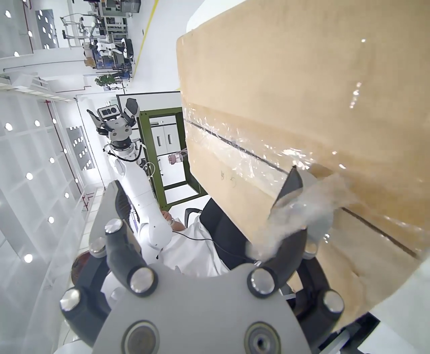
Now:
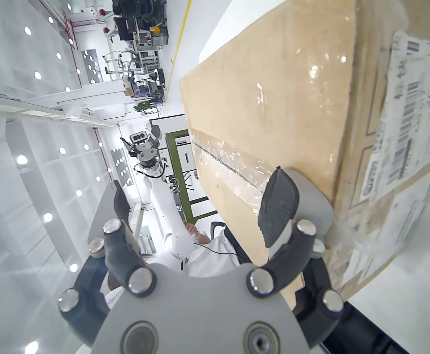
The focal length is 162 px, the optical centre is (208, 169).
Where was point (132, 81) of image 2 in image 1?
[94, 50]
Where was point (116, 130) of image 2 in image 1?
[73, 105]
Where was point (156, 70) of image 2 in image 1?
[123, 40]
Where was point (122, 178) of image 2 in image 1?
[81, 160]
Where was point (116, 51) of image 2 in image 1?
[77, 13]
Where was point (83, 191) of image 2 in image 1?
[34, 174]
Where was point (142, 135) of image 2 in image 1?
[113, 110]
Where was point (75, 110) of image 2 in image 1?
[24, 79]
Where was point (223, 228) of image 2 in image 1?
[198, 214]
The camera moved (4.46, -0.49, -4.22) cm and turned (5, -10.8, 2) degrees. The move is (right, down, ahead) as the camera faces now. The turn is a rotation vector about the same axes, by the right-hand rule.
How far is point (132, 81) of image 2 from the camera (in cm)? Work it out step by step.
Match in image 1: (94, 50)
Lens distortion: too large to triangulate
Depth ≈ 564.0 cm
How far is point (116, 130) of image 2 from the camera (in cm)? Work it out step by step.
Match in image 1: (73, 105)
Lens distortion: too large to triangulate
Depth ≈ 702.5 cm
